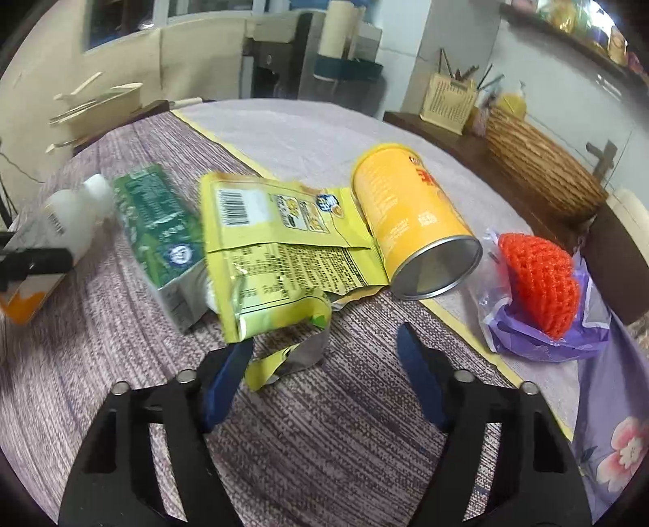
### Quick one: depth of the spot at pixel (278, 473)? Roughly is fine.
4 inches.

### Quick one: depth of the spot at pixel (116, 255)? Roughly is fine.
6 inches.

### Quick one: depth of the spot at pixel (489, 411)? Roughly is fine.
2 inches.

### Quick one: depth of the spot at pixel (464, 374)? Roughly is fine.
3 inches.

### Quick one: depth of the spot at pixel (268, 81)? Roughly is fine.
25 inches.

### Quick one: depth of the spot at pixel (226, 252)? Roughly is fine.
4 inches.

